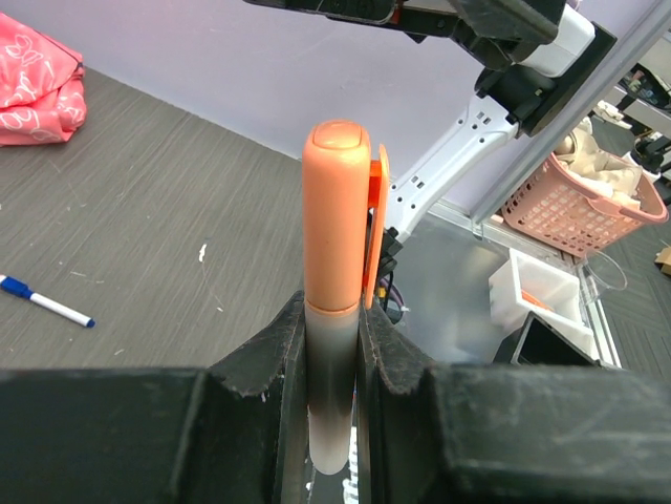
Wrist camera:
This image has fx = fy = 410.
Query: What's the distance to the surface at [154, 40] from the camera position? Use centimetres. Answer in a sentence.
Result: The camera is 71 cm from the surface at [154, 40].
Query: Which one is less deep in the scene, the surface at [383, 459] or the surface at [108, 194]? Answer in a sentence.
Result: The surface at [383, 459] is nearer the lens.
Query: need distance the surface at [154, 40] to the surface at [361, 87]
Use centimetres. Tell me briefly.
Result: Straight line: 37 cm.
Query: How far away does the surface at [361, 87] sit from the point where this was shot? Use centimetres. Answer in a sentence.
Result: That's 71 cm.
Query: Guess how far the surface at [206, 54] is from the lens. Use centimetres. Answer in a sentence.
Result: The camera is 71 cm from the surface at [206, 54].
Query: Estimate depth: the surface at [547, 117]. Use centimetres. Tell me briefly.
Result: Roughly 46 cm.
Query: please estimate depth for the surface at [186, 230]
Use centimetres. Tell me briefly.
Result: Somewhere near 58 cm.
